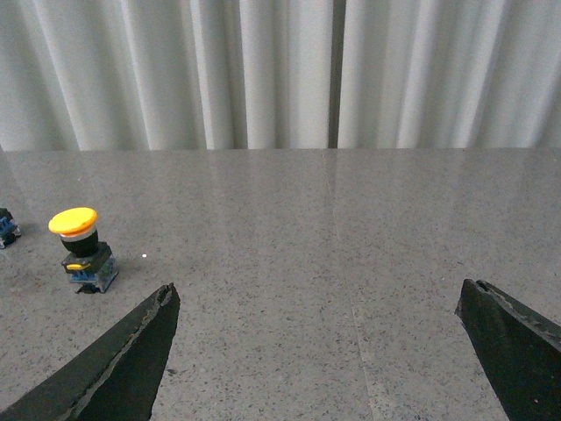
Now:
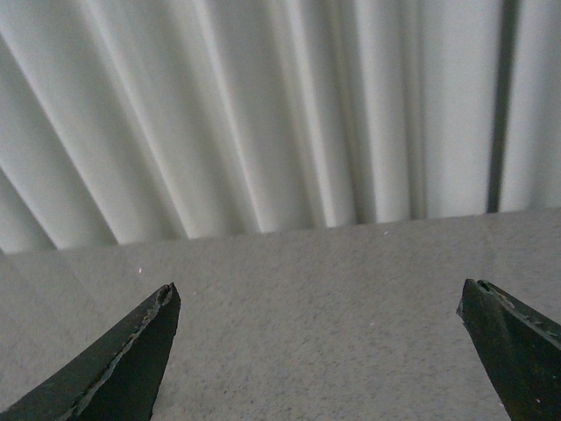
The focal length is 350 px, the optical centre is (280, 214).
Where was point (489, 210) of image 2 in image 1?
[330, 146]
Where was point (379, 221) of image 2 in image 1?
[250, 147]
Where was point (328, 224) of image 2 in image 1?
[208, 147]
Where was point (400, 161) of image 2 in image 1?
[267, 97]
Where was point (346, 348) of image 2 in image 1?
[200, 206]
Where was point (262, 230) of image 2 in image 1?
[150, 147]
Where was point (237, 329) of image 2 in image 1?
[113, 197]
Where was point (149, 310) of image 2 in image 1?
on the gripper
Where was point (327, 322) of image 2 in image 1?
[190, 194]
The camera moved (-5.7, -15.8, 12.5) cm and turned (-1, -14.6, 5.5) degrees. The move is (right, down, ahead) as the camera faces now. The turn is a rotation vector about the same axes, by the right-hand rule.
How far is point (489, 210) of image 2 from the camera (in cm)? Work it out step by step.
Match in image 1: (330, 146)
Lens distortion: small
Corrected for the turn = (330, 146) rotated by (1, 14.6, -5.5) degrees = (419, 125)
Shift in y = 125 - 210 = -85 px
Pixels from centre = 125 - 214 = -89 px
Depth = (focal length * move down - pixels from centre * move ahead) / shift = (350 * (-15.8) - (-89) * 12.5) / (-85) = (-5530 - (-1112.5)) / (-85) = -4417.5 / (-85) = 52.0 cm
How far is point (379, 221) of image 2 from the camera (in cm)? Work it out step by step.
Match in image 1: (250, 147)
Lens distortion: small
Corrected for the turn = (250, 147) rotated by (1, 14.6, -5.5) degrees = (333, 139)
Shift in y = 139 - 221 = -82 px
Pixels from centre = 139 - 214 = -75 px
Depth = (focal length * move down - pixels from centre * move ahead) / shift = (350 * (-15.8) - (-75) * 12.5) / (-82) = (-5530 - (-937.5)) / (-82) = -4592.5 / (-82) = 56.0 cm
